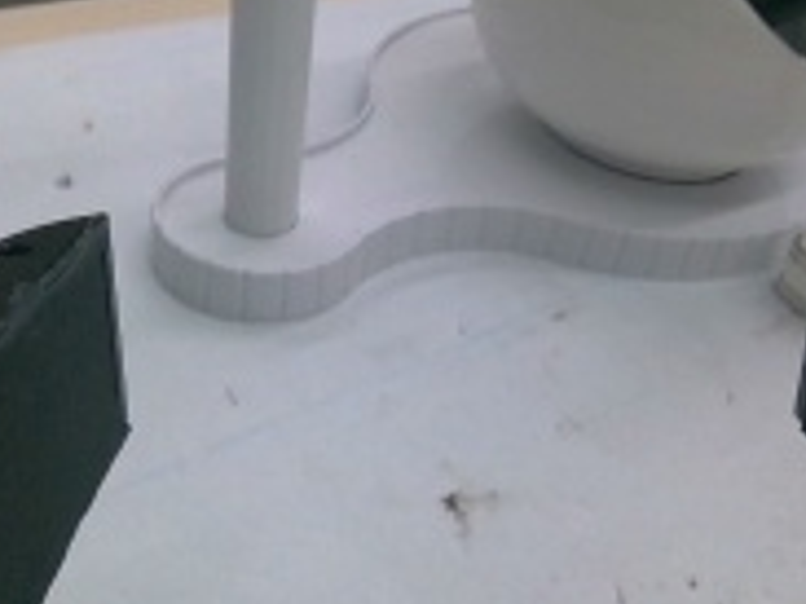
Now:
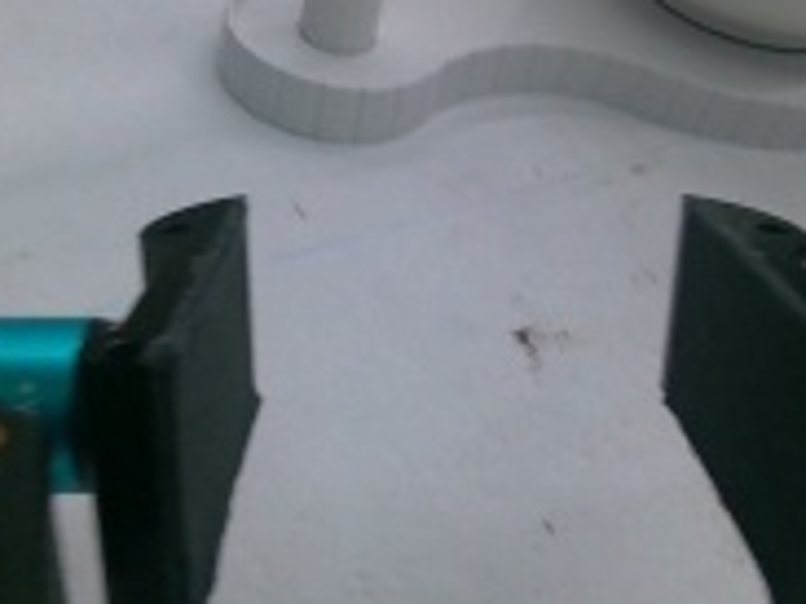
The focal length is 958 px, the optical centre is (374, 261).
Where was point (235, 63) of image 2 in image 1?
[164, 256]
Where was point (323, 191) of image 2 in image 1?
[254, 374]
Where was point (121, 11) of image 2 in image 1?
[57, 211]
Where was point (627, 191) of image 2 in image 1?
[549, 340]
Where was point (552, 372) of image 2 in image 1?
[481, 536]
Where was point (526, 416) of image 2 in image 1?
[456, 585]
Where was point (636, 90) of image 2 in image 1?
[552, 237]
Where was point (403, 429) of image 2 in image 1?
out of view
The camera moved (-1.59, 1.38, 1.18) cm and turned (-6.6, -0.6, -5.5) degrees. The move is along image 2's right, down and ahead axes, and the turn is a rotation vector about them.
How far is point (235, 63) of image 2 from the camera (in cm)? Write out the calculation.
Match in image 1: (164, 256)
Lens distortion: small
Corrected for the turn = (164, 256) rotated by (6.6, 0.6, 5.5) degrees = (180, 126)
Parallax in y = 126 - 63 = 63 px
Pixels from centre = 126 - 261 = -135 px
Depth = (focal length × move down - pixels from centre × move ahead) / parallax = (958 × 1.38 - (-135) × 1.18) / 63 = (1322.04 - (-159.3)) / 63 = 1481.34 / 63 = 23.5 cm
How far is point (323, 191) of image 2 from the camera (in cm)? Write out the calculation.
Match in image 1: (254, 374)
Lens distortion: small
Corrected for the turn = (254, 374) rotated by (6.6, 0.6, 5.5) degrees = (260, 252)
Parallax in x = 260 - 323 = -63 px
Pixels from centre = 260 - 374 = -114 px
Depth = (focal length × move right - pixels from centre × move ahead) / parallax = (958 × (-1.59) - (-114) × 1.18) / (-63) = (-1523.22 - (-134.52)) / (-63) = -1388.7 / (-63) = 22.0 cm
